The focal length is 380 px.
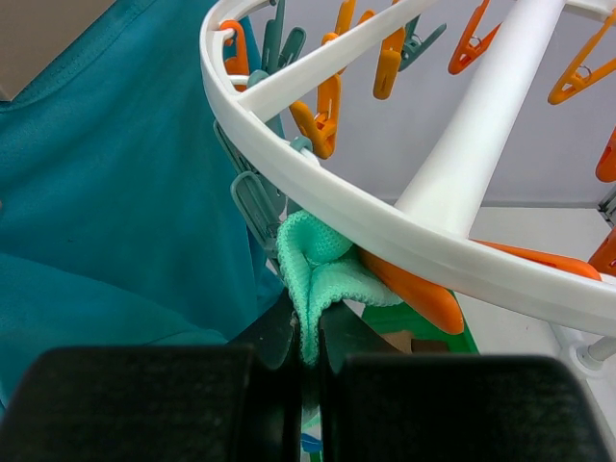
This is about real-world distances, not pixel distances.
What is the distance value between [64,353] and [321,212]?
0.083 m

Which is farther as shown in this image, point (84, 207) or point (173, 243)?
point (173, 243)

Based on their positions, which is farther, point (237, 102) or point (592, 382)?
point (592, 382)

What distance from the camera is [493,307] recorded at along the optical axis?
0.635 metres

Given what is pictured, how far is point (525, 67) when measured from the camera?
15.3 cm

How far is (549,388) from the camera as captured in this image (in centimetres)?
3.2

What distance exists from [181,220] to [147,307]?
0.074 meters

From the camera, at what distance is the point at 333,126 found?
0.217 m

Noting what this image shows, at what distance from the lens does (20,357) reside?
0.138 meters

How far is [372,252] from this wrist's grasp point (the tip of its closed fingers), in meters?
0.047

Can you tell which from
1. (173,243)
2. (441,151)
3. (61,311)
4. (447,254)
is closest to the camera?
(447,254)

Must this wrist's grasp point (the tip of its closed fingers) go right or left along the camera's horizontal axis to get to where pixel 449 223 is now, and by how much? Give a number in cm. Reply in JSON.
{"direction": "right", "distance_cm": 4.1}

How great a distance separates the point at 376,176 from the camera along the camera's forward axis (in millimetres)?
764

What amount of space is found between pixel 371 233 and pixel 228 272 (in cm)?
27.0

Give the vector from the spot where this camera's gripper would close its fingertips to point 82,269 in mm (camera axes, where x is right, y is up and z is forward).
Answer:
(-109, 1, 29)

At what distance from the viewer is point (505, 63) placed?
0.503ft

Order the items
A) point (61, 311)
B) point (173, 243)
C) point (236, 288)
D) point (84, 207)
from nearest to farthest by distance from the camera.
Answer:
point (61, 311) < point (84, 207) < point (173, 243) < point (236, 288)

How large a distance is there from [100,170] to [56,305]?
0.068 m

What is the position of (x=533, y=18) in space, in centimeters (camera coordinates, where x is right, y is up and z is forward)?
(10.2, 9.9, 17.2)

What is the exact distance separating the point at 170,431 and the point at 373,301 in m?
0.090

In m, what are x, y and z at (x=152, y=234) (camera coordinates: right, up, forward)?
(-0.099, -0.001, 0.231)

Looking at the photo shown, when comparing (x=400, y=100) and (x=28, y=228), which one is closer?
(x=28, y=228)

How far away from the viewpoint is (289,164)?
0.375 ft

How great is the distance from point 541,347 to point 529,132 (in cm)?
38.7

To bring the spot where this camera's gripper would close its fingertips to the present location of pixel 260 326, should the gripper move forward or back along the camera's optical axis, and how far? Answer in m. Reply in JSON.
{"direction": "back", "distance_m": 0.058}

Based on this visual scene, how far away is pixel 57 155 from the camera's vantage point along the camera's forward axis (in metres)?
0.158

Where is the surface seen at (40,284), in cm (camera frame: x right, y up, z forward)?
(-10.7, -2.0, 14.6)
